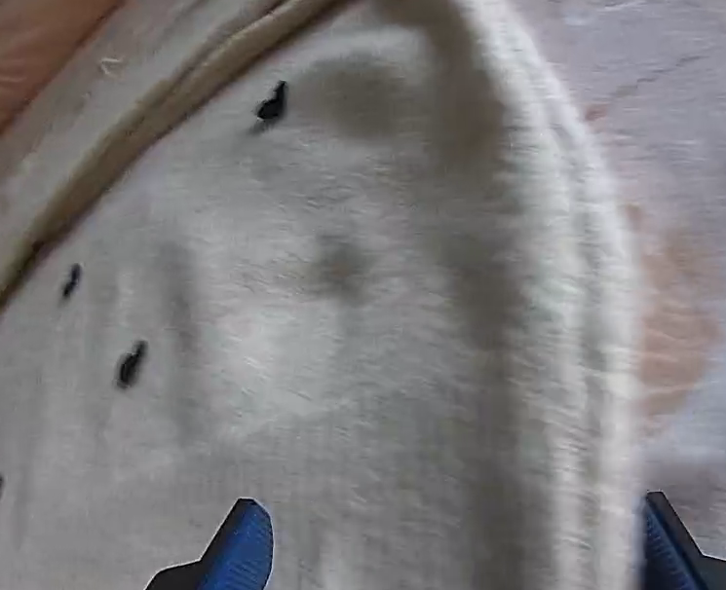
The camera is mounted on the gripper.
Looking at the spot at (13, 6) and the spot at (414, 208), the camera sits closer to the spot at (414, 208).
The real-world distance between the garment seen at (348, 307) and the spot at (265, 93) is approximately 15.2 cm.
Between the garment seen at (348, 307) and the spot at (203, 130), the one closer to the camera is the garment seen at (348, 307).
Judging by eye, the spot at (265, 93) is 27.4 cm from the camera.
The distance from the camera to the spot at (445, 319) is 14.5 cm.
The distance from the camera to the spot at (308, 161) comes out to 21.7 cm.
